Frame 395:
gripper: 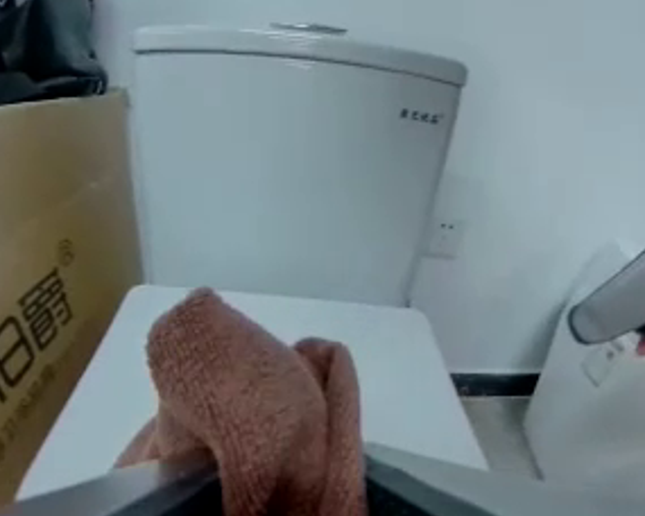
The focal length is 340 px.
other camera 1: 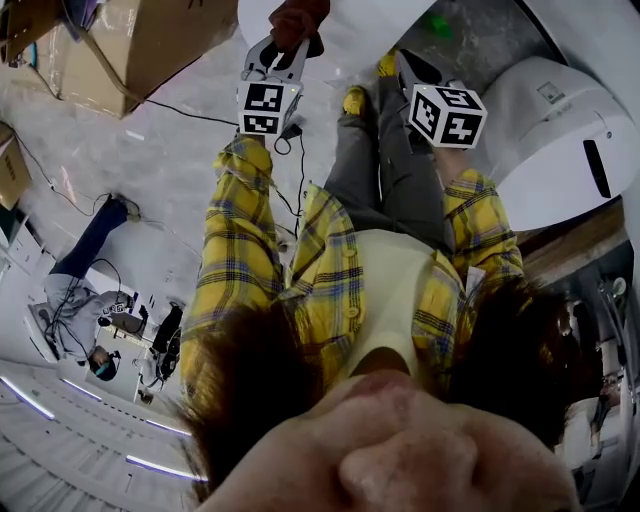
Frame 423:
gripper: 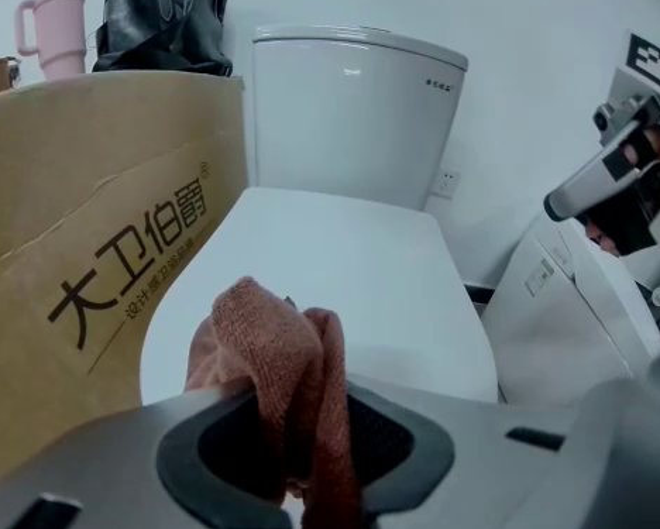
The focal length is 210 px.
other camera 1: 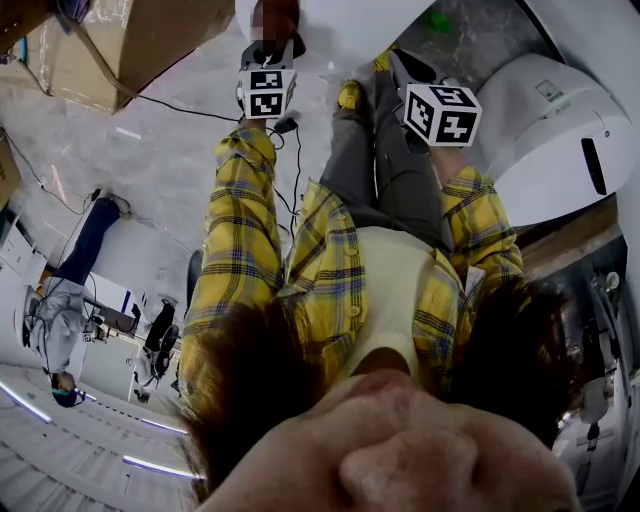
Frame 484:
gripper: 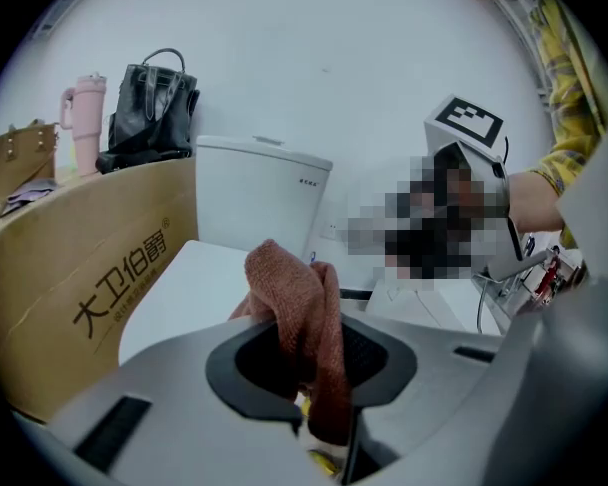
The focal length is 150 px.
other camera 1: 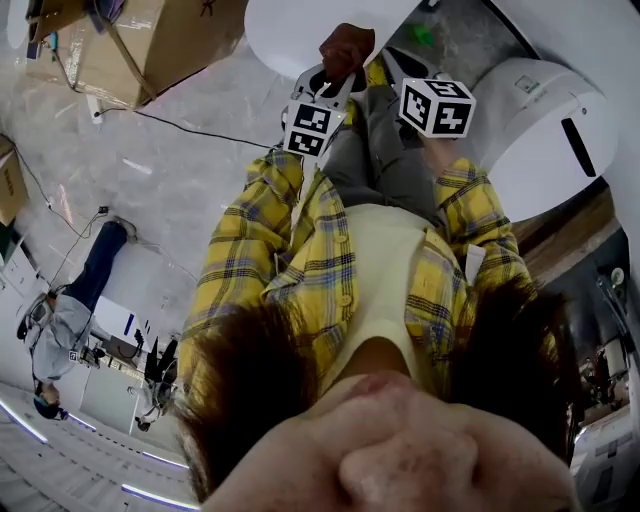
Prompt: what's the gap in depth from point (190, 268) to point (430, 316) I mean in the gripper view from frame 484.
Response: Depth difference is 8.5 centimeters.

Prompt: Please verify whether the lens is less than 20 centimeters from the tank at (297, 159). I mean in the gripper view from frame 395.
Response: No

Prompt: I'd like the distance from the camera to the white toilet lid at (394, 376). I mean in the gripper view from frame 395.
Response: 31.8 centimeters or so.

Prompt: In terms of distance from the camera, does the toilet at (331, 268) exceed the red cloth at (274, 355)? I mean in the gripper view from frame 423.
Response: Yes

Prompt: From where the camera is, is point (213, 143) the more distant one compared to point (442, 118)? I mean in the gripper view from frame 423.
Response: Yes

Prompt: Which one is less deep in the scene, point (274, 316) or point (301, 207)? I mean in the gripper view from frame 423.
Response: Point (274, 316) sits closer.

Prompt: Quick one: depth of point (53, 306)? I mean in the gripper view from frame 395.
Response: Roughly 33.2 centimeters.

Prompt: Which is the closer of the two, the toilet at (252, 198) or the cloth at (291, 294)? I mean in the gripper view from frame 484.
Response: The cloth sits closer.

